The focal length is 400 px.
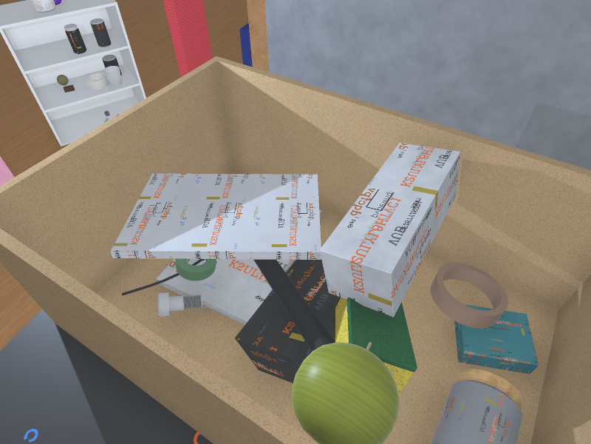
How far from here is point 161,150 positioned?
589mm

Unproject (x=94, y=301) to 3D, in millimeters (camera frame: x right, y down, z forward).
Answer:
(-164, 65, 327)

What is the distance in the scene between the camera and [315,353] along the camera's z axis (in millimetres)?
305

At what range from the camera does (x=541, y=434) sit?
0.433 m

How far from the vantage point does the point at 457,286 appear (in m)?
0.592

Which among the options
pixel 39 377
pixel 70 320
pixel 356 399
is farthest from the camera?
pixel 39 377

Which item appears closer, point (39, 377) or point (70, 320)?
point (70, 320)

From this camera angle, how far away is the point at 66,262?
521 mm

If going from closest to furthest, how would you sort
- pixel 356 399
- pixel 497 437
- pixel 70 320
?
1. pixel 356 399
2. pixel 497 437
3. pixel 70 320

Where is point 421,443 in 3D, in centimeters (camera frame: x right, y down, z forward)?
(14.1, 24.8, 45.0)

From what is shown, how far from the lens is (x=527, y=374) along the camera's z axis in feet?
1.648

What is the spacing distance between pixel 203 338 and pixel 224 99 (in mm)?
379

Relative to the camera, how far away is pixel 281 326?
1.512 ft

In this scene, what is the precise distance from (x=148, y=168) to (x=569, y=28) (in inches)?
29.69

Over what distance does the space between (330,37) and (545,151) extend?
20.93 inches

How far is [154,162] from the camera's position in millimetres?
586

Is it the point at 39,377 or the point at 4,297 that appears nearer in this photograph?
the point at 39,377

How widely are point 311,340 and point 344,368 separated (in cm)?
12.5

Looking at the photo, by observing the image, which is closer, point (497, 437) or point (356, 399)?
point (356, 399)

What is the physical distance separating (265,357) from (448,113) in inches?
27.75

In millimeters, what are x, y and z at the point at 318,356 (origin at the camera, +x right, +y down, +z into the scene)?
(17, 100, 298)

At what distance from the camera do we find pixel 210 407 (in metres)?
0.317

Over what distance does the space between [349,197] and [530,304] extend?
0.990 feet
